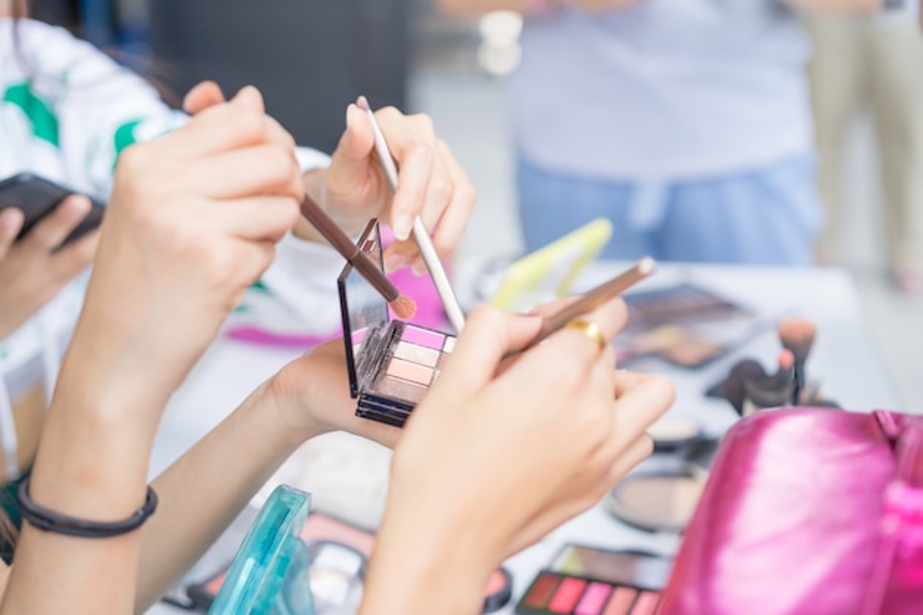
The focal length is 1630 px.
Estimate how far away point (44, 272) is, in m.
1.12
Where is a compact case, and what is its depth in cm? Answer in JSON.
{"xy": [385, 345], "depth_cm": 86.8}
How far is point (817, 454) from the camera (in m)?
0.75
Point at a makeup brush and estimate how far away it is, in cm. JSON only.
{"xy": [418, 226], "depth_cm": 86.0}
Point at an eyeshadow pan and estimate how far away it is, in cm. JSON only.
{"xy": [398, 390], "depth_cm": 84.3}
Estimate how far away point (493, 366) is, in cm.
74.3
